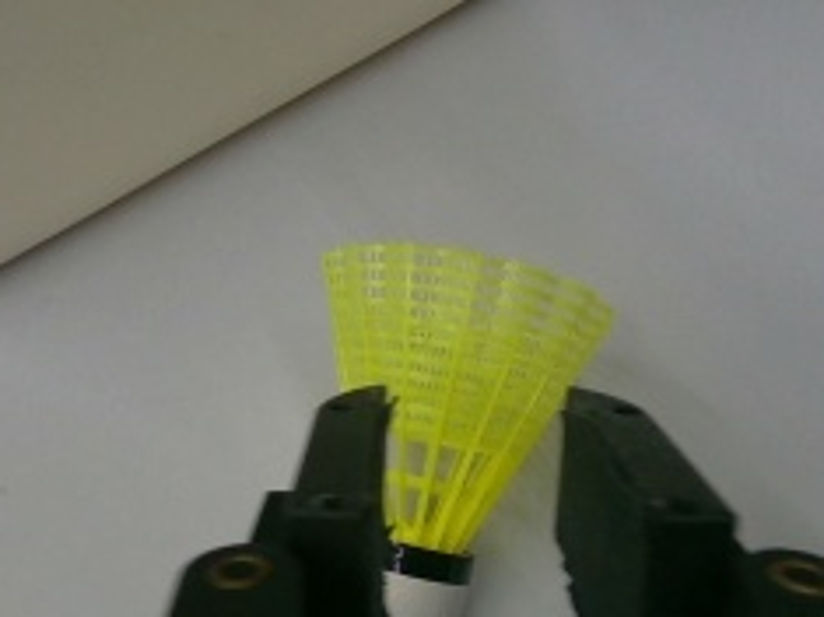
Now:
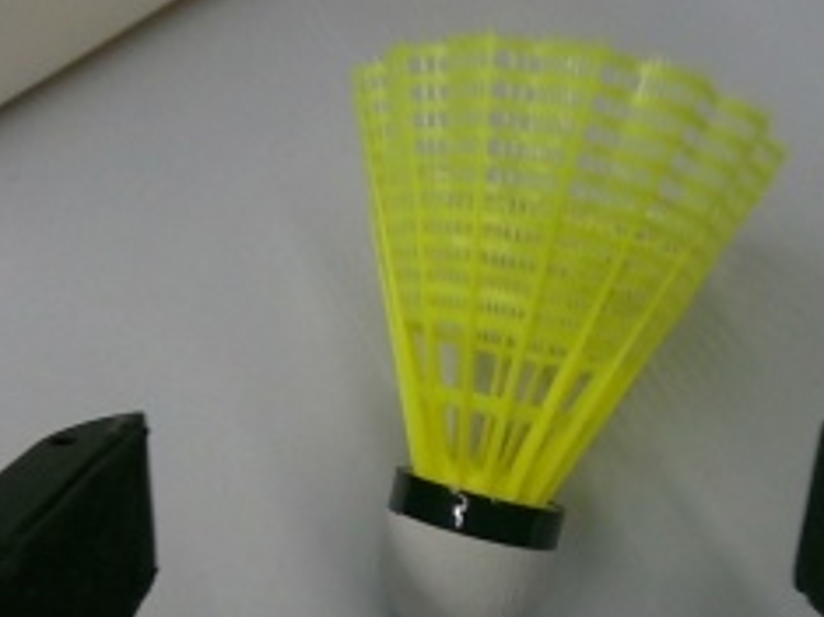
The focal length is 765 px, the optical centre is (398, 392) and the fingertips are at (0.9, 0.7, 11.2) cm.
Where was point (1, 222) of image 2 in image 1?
[39, 339]
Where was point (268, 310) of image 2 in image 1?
[256, 409]
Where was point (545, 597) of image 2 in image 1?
out of view
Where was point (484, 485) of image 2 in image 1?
[415, 539]
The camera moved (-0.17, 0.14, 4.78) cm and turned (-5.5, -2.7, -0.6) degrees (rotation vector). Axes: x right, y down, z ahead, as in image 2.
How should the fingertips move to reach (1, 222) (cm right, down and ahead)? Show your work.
In image 1: (39, 339)
Lens distortion: small
Corrected for the turn = (39, 339) rotated by (5.5, 2.7, 0.6) degrees = (79, 263)
Shift in x = 79 − 1 = 78 px
Pixels from centre = 79 − 398 = -319 px
Depth = (focal length × move right − pixels from centre × move ahead) ÷ shift = (765 × (-0.17) − (-319) × 4.78) ÷ 78 = (-130.05 − (-1524.82)) ÷ 78 = 1394.77 ÷ 78 = 17.9 cm
Right of the camera = (x − centre x) × depth ÷ focal length = (1 − 398) × 17.9 ÷ 765 = -9.3 cm
Down from the camera = (y − centre y) × depth ÷ focal length = (222 − 392) × 17.9 ÷ 765 = -4.0 cm
Offset = (right, down, depth) − fingertips = (-9.3, -4.0, 17.9) − (0.9, 0.7, 11.2) = (-10.2, -4.7, 6.7) cm
Between the fingers? no
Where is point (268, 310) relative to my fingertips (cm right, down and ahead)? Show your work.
In image 1: (256, 409)
Lens distortion: small
Corrected for the turn = (256, 409) rotated by (5.5, 2.7, 0.6) degrees = (293, 334)
Shift in x = 293 − 268 = 25 px
Pixels from centre = 293 − 398 = -105 px
Depth = (focal length × move right − pixels from centre × move ahead) ÷ shift = (765 × (-0.17) − (-105) × 4.78) ÷ 25 = (-130.05 − (-501.9)) ÷ 25 = 371.85 ÷ 25 = 14.9 cm
Right of the camera = (x − centre x) × depth ÷ focal length = (268 − 398) × 14.9 ÷ 765 = -2.5 cm
Down from the camera = (y − centre y) × depth ÷ focal length = (310 − 392) × 14.9 ÷ 765 = -1.6 cm
Offset = (right, down, depth) − fingertips = (-2.5, -1.6, 14.9) − (0.9, 0.7, 11.2) = (-3.4, -2.3, 3.7) cm
Between the fingers? no
